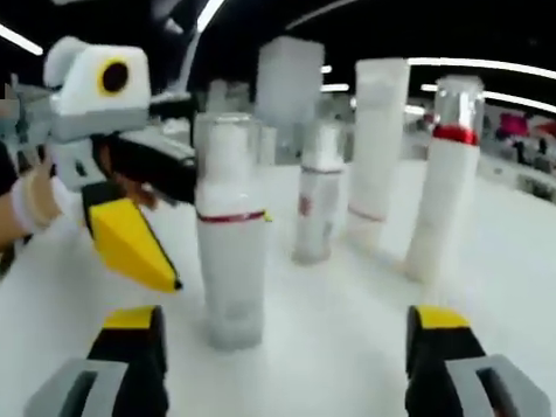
Input: The small bottle at (229, 204): how wide?
Output: 3.1 centimeters
Input: What's the z-distance of the tall white tube at (452, 150) from the camera?
Output: 14.9 centimeters
Input: If I'm looking through this camera, how far away is the small bottle at (229, 204)?
Output: 9.9 centimeters
